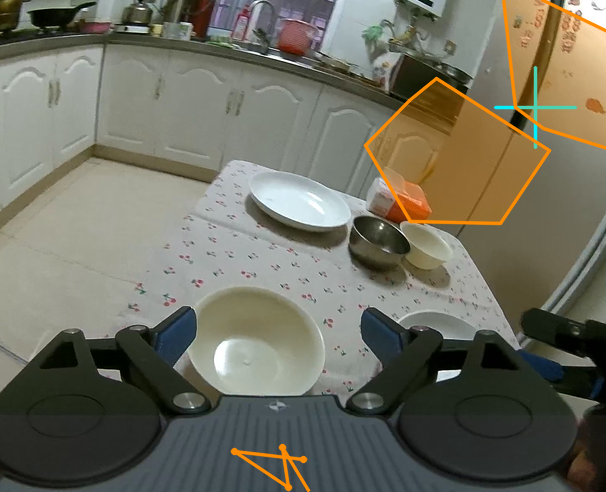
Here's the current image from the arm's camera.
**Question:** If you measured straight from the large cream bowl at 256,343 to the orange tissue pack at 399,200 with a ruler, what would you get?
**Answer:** 1.4 ft

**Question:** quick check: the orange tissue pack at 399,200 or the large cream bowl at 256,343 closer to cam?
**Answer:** the large cream bowl

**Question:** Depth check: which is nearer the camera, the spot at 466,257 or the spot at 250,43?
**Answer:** the spot at 466,257

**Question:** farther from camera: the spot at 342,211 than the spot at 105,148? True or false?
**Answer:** false

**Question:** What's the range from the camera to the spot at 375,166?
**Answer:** 5.1 ft

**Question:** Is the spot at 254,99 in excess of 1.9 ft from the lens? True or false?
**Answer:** true

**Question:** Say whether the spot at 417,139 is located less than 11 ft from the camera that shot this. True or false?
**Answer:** true

